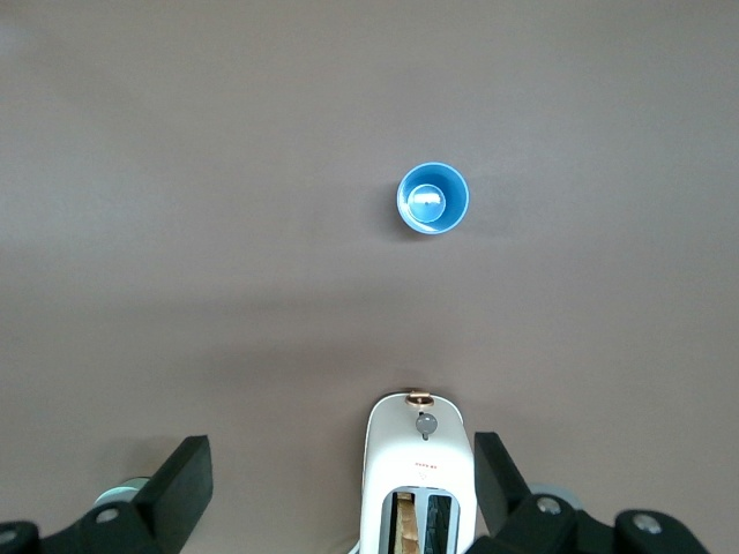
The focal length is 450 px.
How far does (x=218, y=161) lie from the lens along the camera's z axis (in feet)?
2.061

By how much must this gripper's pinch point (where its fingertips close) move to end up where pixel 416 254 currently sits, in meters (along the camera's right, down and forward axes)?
(0.072, -0.094, 0.465)

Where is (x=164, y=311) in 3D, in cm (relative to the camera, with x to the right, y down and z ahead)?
(-30.8, 4.8, 66.0)

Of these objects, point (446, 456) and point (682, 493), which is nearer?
point (446, 456)

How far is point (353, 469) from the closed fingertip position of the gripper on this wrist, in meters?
0.558

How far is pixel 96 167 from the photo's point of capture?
63.9cm

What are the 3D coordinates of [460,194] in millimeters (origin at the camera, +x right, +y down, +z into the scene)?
(108, -104, 550)

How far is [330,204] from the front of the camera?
62.7cm

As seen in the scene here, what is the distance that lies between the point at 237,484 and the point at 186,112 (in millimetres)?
558

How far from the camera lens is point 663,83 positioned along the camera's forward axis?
0.583 meters

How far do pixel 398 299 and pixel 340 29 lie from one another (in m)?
0.377

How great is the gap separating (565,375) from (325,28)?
0.587 m

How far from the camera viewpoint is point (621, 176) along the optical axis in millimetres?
600

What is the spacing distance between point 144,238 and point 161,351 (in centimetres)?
17.0

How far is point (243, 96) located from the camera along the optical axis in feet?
2.020

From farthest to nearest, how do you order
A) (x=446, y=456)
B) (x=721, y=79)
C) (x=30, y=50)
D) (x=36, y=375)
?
1. (x=36, y=375)
2. (x=30, y=50)
3. (x=721, y=79)
4. (x=446, y=456)

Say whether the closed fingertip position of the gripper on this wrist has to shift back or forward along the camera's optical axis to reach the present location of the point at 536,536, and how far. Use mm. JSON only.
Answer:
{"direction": "back", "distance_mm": 69}

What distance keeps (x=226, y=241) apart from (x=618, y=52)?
23.19 inches

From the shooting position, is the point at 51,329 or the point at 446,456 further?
the point at 51,329

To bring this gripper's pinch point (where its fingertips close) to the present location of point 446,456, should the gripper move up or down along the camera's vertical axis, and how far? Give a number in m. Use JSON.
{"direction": "down", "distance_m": 0.141}

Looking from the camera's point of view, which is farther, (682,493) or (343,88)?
(682,493)

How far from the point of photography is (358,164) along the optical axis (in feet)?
2.030

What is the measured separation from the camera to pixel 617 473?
2.132ft

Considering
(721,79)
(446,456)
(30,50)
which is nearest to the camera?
(446,456)

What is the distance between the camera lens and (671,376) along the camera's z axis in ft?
2.062

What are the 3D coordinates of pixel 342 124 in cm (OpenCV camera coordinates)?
(-4.1, -21.3, 61.3)

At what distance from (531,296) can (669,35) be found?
15.01 inches
